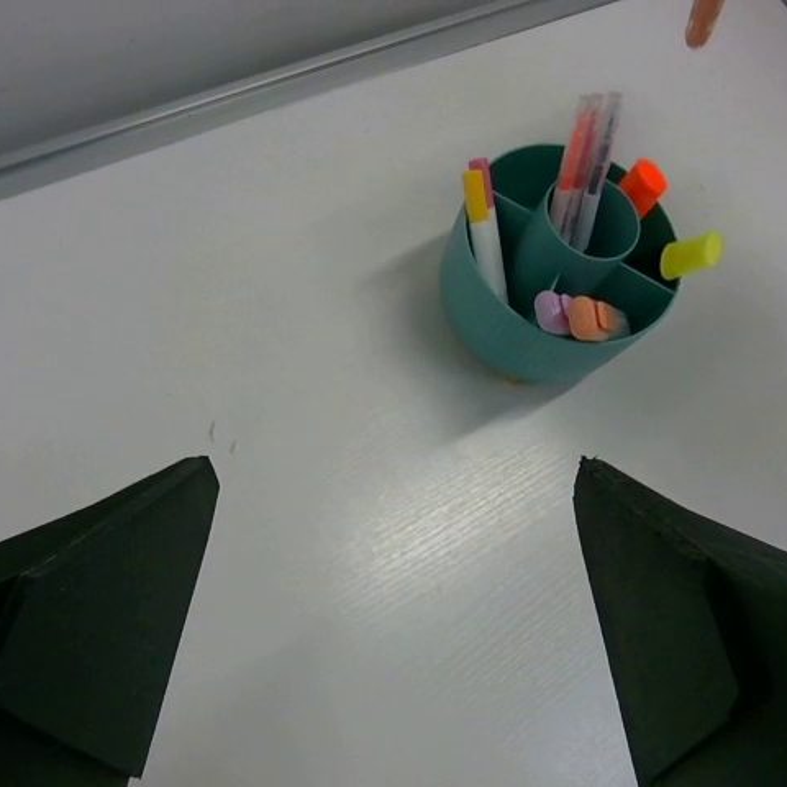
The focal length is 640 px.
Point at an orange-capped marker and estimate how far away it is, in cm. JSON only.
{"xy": [643, 184], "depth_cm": 38.7}
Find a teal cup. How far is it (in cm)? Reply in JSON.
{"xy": [507, 340], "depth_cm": 40.8}
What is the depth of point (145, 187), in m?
0.462
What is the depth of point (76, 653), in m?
0.091
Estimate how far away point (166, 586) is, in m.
0.122
